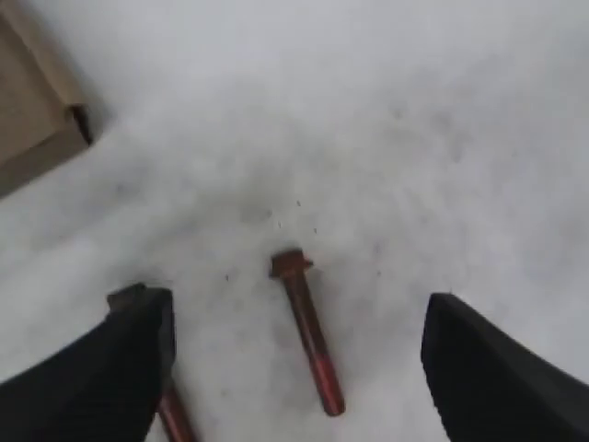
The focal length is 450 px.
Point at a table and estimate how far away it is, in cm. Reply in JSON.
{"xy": [414, 110], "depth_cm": 24.2}
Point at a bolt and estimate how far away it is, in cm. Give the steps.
Position in the image: (308, 337)
Edge pixels: (284, 251), (345, 403)
Apparent span = sqrt((345 - 284)^2 + (403 - 251)^2) = 164 px
Real span ≈ 7.2 cm
Depth = focal length * real span / apparent span = 450 * 7.2 / 164 = 19.8 cm
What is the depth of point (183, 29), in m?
0.22
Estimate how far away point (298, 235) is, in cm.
21.6
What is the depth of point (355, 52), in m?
0.24
